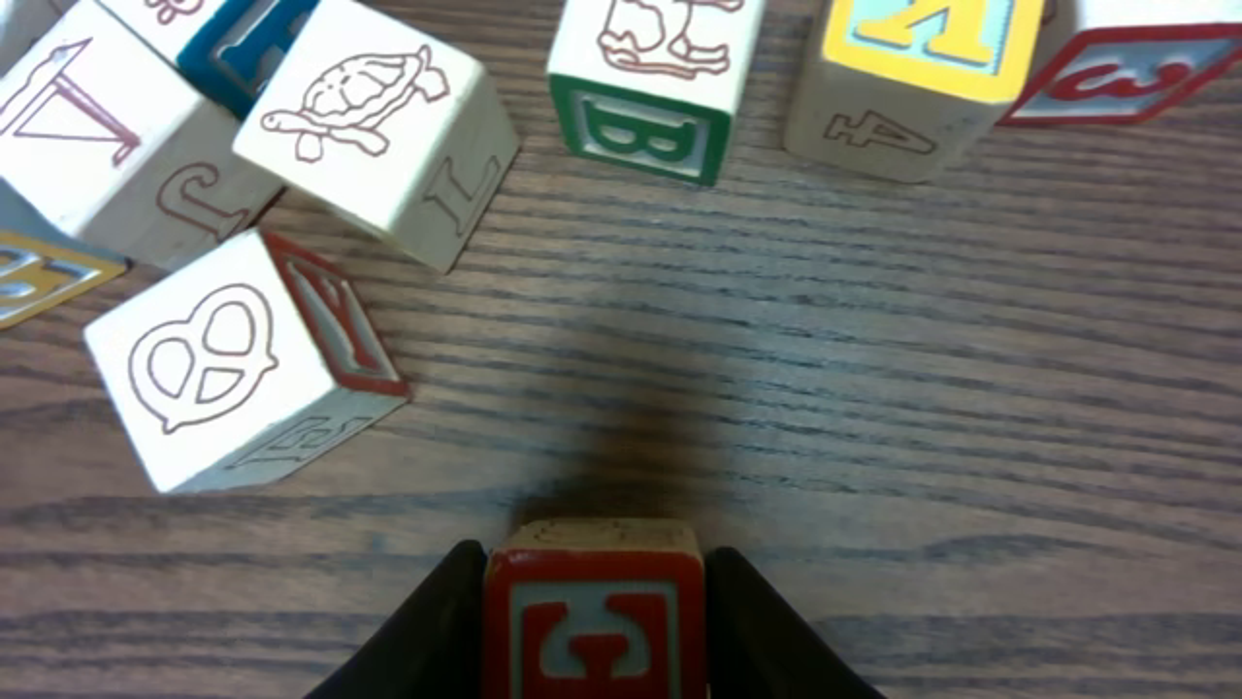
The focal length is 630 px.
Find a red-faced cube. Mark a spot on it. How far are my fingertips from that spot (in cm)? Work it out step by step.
Where the fingertips would meet: at (614, 578), depth ≈ 9.5 cm
Red-faced cube: at (592, 595), depth ≈ 8.0 cm
Forward = object depth - fingertip depth = 8.0 - 9.5 = -1.5 cm
Right of the fingertips ≈ -0.3 cm
Down from the fingertips ≈ -0.3 cm
Total distance = sqrt(forward^2 + right^2 + down^2) = sqrt((-1.5)^2 + (-0.3)^2 + (-0.3)^2) = 1.6 cm
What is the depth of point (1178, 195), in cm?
11.4
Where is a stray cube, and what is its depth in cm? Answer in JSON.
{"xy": [243, 362], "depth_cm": 9.1}
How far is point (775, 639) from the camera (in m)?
0.07
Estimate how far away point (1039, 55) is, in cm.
10.0
